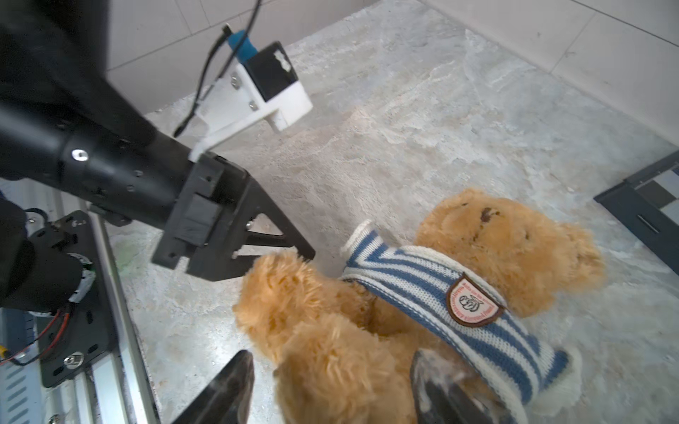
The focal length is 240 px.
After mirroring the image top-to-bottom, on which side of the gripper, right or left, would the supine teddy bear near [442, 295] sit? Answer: right
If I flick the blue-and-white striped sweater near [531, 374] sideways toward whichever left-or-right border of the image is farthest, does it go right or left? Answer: left
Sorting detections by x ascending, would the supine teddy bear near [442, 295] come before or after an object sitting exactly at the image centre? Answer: after
